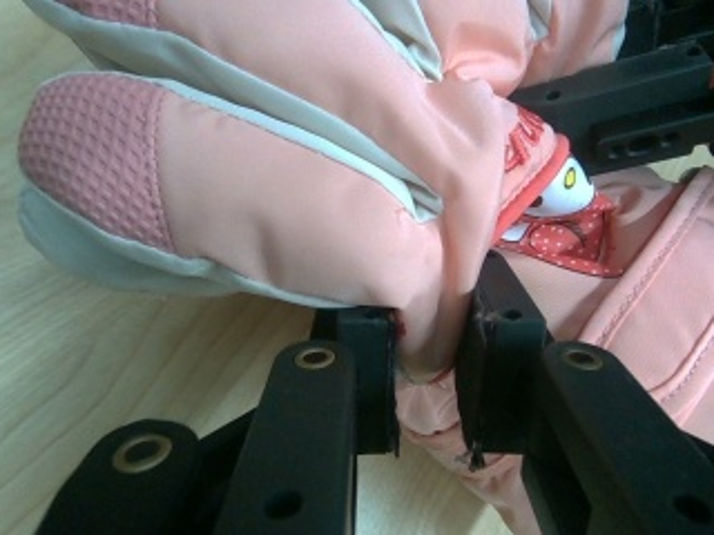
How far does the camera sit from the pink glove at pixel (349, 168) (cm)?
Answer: Estimated at 7.8 cm.
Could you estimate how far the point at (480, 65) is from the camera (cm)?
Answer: 9.6 cm or so.
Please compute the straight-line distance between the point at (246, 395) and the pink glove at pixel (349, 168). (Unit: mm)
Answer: Around 100 mm.
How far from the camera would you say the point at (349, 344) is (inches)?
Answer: It's 3.2 in away.
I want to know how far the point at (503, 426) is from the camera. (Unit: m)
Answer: About 0.082 m.
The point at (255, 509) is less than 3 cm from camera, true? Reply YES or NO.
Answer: NO
